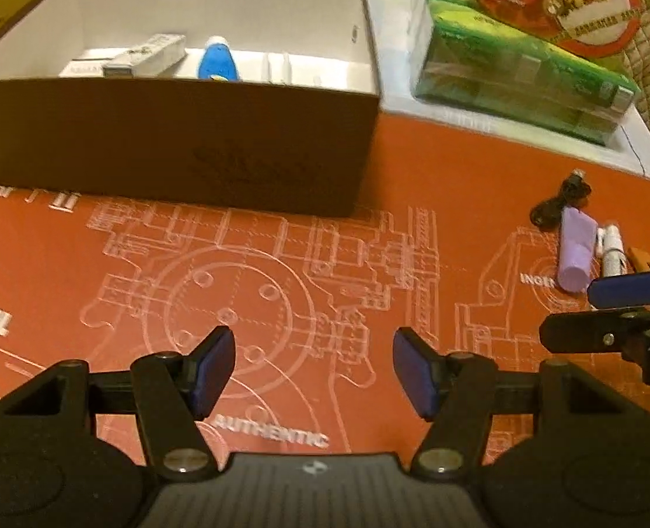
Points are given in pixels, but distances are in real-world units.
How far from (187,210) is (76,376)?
267mm

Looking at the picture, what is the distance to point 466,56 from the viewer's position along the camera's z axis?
39.8 centimetres

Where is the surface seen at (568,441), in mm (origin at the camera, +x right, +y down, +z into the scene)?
(41, 31, 61)

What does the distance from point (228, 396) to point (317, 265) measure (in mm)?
117

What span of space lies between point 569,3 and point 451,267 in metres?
0.335

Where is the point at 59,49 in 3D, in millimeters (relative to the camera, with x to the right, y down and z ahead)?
(-306, -241, 388)

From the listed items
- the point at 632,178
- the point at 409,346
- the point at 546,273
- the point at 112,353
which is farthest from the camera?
the point at 632,178

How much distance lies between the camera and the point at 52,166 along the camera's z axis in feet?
0.988

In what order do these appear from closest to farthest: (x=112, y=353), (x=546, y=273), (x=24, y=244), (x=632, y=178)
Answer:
(x=112, y=353) < (x=24, y=244) < (x=546, y=273) < (x=632, y=178)

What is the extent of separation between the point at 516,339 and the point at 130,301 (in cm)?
28.1

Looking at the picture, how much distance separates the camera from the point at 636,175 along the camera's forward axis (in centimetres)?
44.4

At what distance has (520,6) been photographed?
1.266ft

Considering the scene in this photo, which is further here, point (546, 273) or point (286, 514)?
point (546, 273)

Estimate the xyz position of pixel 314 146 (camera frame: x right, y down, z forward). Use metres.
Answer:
(-0.007, -0.079, 0.286)

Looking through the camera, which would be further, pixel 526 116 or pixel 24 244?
pixel 526 116

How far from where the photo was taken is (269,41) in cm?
45.8

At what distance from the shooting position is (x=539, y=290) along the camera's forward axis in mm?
331

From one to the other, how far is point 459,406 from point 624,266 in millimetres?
345

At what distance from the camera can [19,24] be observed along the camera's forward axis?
0.299 metres

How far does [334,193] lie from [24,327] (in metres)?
0.255

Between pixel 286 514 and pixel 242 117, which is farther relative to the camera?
pixel 242 117

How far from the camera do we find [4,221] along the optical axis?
0.302m

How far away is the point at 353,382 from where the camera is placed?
0.896 feet
